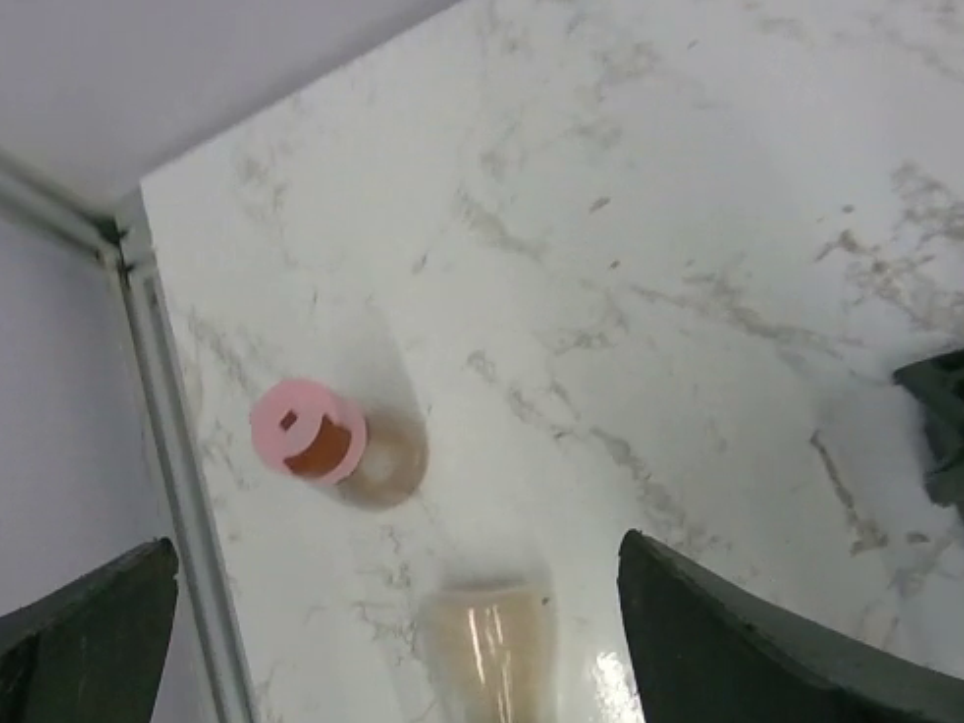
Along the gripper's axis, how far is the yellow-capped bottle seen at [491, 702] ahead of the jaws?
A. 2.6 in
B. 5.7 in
A.
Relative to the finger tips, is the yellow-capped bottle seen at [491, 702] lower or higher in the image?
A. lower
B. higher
A.
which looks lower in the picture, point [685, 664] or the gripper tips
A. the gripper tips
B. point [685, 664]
B.
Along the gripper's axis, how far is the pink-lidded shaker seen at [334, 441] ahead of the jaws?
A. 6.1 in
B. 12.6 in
A.
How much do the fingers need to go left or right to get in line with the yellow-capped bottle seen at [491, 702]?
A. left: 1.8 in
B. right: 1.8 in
B.
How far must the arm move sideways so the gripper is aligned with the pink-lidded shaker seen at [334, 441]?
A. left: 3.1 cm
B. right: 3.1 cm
A.
